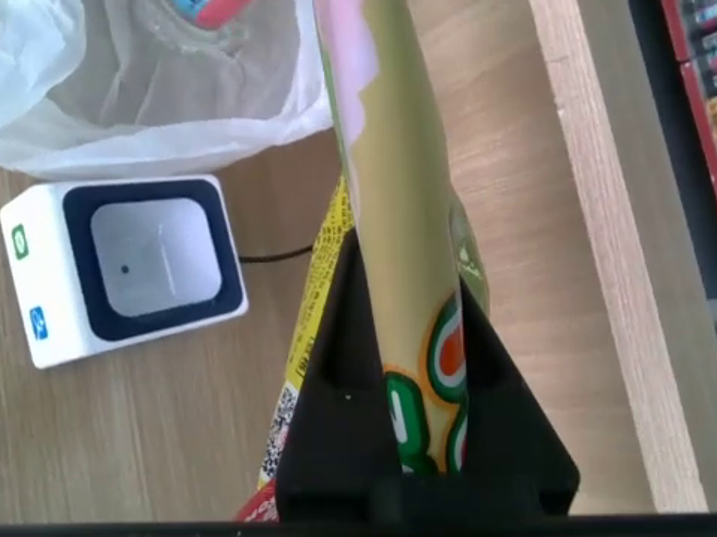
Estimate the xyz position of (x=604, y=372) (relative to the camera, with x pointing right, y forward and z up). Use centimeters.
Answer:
(21.8, 43.5, -9.2)

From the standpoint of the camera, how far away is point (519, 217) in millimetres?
471

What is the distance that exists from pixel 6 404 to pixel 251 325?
16.9 centimetres

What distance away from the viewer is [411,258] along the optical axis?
0.202 ft

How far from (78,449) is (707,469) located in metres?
0.359

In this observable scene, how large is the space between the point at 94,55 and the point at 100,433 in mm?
251

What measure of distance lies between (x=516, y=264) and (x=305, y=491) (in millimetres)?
442

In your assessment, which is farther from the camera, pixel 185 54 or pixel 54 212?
pixel 185 54

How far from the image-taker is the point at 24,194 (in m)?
0.253

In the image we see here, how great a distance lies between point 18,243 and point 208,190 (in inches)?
4.28

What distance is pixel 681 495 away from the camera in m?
0.263

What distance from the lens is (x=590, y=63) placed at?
28.4cm

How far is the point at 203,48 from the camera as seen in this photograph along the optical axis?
35.2cm

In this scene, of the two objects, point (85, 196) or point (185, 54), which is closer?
point (85, 196)

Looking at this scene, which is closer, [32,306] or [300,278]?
[32,306]

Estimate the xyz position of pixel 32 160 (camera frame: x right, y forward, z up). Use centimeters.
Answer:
(-16.3, 23.8, 5.4)

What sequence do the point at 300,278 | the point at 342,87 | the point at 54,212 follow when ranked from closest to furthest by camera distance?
the point at 342,87, the point at 54,212, the point at 300,278

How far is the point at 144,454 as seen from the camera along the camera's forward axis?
0.311 metres

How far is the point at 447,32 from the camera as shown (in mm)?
492

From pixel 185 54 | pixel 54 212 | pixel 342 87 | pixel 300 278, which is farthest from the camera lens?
pixel 300 278

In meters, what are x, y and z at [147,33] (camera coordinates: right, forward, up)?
(-0.150, 0.340, 0.168)

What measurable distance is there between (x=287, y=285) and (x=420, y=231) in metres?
0.369

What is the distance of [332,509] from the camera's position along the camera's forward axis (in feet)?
0.213
